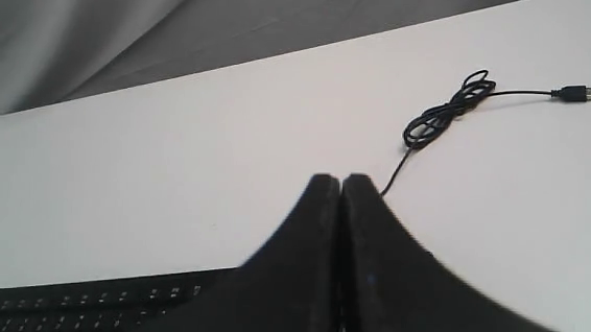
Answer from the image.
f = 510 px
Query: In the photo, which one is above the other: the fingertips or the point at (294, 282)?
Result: The fingertips
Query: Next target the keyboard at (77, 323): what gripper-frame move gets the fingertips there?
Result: Left by 0.193 meters; down by 0.226 meters; forward by 0.210 meters
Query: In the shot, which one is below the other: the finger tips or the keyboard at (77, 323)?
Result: The keyboard at (77, 323)
